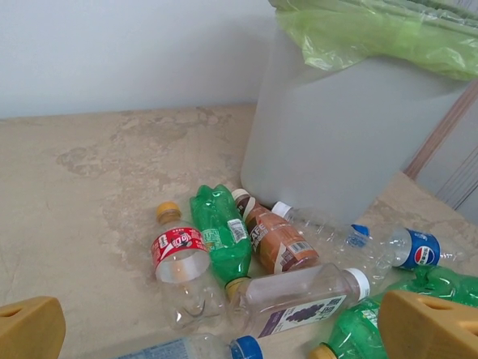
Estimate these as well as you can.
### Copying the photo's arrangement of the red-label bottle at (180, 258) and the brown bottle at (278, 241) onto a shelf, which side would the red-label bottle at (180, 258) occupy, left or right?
left

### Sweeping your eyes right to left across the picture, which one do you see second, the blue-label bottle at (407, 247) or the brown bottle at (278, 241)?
the brown bottle

